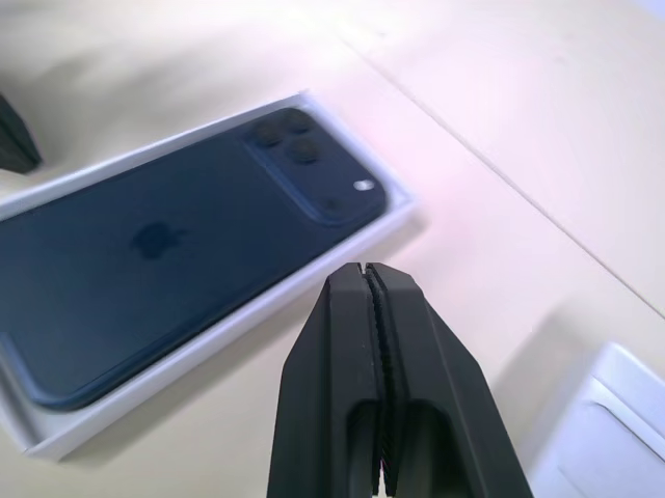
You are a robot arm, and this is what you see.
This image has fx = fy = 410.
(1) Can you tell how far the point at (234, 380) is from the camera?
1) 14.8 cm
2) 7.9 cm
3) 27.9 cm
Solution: 1
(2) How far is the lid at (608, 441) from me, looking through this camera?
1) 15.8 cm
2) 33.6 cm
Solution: 1
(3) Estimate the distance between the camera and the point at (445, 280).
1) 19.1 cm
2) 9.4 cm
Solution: 1
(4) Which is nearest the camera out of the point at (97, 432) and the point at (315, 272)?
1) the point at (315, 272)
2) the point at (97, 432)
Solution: 2
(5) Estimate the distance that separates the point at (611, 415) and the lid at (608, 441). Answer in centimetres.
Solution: 1.1 cm
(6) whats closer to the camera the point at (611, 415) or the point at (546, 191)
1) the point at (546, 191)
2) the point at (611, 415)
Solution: 2
